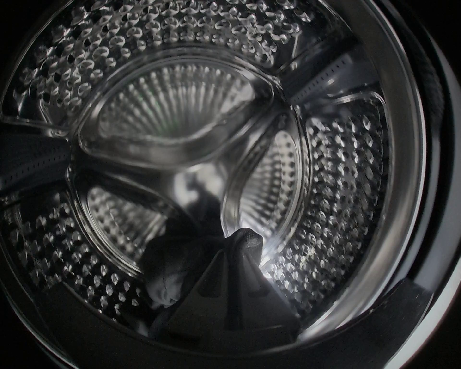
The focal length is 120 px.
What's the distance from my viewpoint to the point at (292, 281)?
19.9 centimeters.
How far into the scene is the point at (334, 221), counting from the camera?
19.1 centimeters.
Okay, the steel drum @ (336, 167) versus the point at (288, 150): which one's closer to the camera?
The steel drum @ (336, 167).
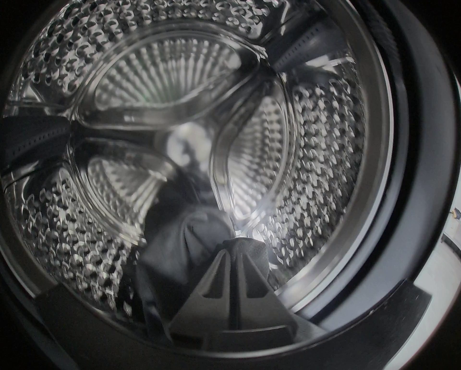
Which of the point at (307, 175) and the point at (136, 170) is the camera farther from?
The point at (307, 175).
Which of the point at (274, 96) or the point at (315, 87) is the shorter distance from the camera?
The point at (315, 87).
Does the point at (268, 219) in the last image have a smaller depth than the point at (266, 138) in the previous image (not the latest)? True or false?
False.
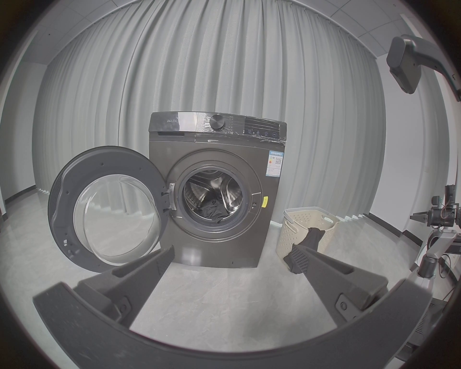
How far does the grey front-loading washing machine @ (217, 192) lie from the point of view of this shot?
84.8 centimeters.
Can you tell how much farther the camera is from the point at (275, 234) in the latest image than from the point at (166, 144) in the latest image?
59.0 centimeters.
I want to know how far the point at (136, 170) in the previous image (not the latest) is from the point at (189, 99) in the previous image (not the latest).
15.1 centimeters.
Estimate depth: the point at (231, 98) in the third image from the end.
19.3 centimeters.
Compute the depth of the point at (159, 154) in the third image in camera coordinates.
48.5 centimeters.
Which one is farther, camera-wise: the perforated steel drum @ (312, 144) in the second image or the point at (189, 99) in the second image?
The perforated steel drum @ (312, 144) in the second image.
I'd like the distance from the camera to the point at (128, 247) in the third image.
67.6 centimeters.
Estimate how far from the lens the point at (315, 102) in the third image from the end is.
17.1 centimeters.
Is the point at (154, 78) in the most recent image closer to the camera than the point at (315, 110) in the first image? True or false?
False.
